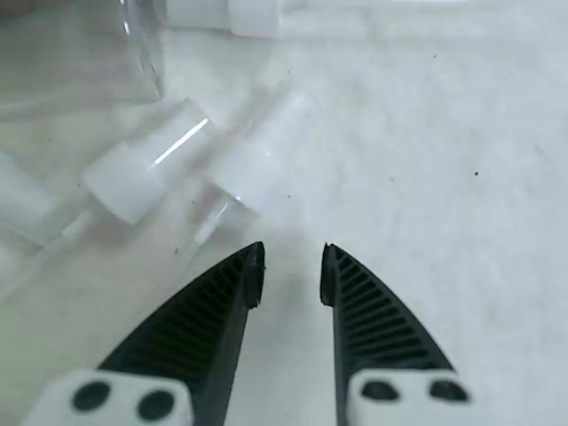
the surface at column 402, row 116 camera distance:
15 centimetres
the surface at column 306, row 60 z-depth:
15 centimetres
the surface at column 36, row 82 to the surface at column 402, row 116 straight line:
14 centimetres
the surface at column 274, row 183 z distance from camera:
13 centimetres
distance from camera to the surface at column 469, row 184:
15 centimetres
estimated depth of the surface at column 130, row 372:
8 centimetres
the surface at column 36, row 82 depth estimate:
15 centimetres
